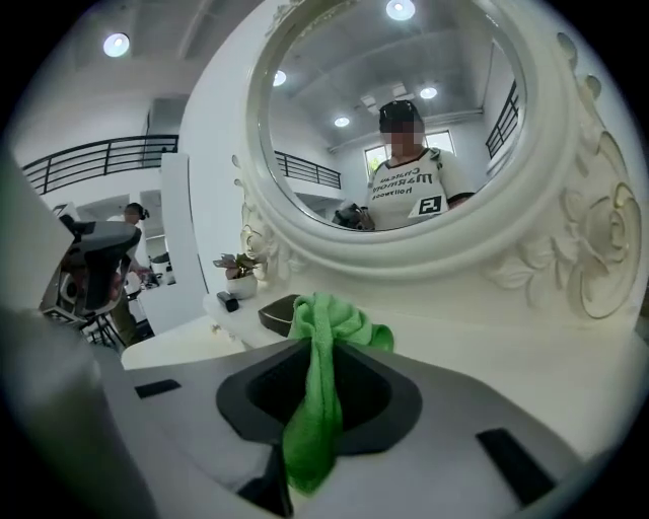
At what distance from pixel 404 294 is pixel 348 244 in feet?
0.27

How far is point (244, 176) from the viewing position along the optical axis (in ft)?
0.90

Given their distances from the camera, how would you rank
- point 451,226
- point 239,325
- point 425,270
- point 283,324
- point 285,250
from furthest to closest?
point 285,250 > point 239,325 > point 283,324 > point 425,270 > point 451,226

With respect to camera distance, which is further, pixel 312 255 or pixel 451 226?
pixel 312 255

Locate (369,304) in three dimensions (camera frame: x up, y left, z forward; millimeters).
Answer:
(-54, -56, 188)

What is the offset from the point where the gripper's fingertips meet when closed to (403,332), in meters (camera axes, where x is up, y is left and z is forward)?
(-0.024, -0.091, 0.042)

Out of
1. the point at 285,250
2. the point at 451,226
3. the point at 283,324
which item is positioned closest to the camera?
the point at 451,226

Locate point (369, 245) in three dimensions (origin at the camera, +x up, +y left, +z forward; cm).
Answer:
(1.7, -4.5, 15.3)

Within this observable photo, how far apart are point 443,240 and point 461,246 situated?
1.7 cm

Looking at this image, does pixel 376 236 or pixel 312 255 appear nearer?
pixel 376 236

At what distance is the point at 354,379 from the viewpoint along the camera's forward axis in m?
0.08

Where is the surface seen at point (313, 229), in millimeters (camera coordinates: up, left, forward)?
(43, 16, 197)

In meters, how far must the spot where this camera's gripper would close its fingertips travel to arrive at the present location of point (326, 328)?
0.008

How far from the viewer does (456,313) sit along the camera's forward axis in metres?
0.12

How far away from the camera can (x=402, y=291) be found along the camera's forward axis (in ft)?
0.52

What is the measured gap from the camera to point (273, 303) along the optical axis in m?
0.20

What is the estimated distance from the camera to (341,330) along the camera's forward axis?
0.363 ft

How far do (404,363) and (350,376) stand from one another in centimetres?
3.4

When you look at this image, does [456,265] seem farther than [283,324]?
No

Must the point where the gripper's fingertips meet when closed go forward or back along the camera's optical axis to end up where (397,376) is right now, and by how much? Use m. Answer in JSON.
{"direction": "back", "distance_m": 0.050}

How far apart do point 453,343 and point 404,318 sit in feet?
0.20

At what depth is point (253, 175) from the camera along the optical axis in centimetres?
25.3

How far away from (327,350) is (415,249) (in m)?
0.11

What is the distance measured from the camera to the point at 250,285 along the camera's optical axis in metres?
0.27

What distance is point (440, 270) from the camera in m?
0.12

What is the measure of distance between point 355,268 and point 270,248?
0.628 ft

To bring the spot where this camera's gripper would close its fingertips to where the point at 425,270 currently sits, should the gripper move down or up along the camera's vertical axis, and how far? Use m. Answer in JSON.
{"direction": "up", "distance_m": 0.046}
